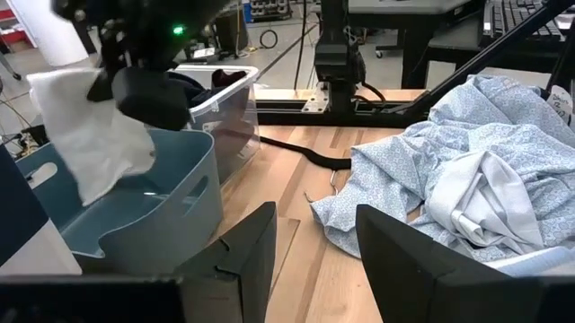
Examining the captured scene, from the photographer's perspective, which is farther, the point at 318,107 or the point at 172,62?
the point at 318,107

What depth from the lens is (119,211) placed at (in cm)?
47.1

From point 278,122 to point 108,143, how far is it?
0.46 meters

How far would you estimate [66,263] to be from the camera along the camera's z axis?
254 millimetres

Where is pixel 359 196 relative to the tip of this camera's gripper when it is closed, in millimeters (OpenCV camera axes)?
(94, 28, 324)

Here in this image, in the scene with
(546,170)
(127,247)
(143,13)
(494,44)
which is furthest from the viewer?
(494,44)

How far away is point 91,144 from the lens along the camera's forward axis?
12.25 inches

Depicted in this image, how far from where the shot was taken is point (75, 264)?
265 mm

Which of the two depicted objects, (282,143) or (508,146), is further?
(282,143)

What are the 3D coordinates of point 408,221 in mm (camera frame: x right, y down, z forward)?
(170, 81, 416)

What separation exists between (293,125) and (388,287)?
26.44 inches

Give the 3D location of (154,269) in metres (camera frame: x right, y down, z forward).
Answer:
(-0.155, 0.120, 0.330)

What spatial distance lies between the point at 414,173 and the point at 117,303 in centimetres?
46.8

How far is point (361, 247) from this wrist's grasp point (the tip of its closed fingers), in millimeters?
20

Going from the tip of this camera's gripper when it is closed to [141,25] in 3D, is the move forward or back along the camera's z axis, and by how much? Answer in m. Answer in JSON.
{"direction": "forward", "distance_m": 0.125}

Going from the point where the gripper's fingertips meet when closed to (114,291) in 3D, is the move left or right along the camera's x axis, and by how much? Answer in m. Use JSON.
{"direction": "left", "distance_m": 0.032}

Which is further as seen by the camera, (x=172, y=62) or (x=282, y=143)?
(x=282, y=143)

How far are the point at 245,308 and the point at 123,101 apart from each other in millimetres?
208

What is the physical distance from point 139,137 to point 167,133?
0.09 meters

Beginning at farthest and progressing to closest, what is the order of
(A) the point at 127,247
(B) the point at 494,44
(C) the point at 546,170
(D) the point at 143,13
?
(B) the point at 494,44 → (C) the point at 546,170 → (A) the point at 127,247 → (D) the point at 143,13

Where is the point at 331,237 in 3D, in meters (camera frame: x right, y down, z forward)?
(0.056, 0.098, 0.391)

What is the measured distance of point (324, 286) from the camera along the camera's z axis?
0.34 metres

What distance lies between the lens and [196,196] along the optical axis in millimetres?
387

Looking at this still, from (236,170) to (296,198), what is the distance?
5.86 inches

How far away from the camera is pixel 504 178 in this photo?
1.224 ft

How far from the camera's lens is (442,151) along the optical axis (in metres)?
0.49

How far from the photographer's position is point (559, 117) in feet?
1.60
